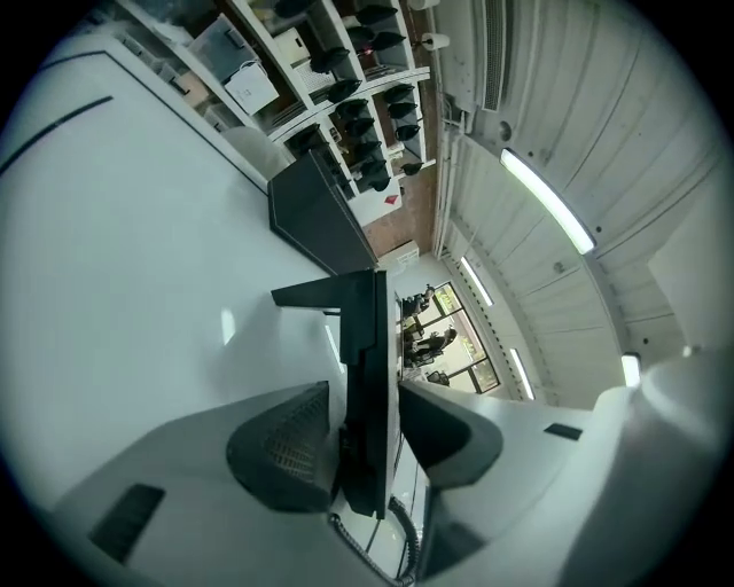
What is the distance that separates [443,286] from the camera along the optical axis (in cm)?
536.9

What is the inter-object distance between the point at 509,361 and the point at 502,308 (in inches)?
71.13

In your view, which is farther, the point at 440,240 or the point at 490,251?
the point at 440,240

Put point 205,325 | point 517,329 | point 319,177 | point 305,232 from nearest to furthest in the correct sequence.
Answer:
1. point 205,325
2. point 319,177
3. point 305,232
4. point 517,329

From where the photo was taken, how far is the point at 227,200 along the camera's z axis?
134mm

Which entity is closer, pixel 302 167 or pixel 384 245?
pixel 302 167

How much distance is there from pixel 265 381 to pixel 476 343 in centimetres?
575.0

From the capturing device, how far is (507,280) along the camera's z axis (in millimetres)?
2898

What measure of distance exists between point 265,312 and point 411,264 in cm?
582.1

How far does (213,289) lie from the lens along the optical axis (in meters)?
0.094

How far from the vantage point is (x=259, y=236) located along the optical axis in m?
0.168

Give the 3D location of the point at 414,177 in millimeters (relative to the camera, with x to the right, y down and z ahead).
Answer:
(887, -2169, 2754)

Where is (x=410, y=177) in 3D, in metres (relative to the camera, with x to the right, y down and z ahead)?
(0.793, -2.142, 2.731)

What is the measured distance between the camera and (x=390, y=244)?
464.2 centimetres

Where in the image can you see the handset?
(371, 390)

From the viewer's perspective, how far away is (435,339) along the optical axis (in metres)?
3.199

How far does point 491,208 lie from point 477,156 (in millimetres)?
891

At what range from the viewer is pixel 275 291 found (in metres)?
0.147
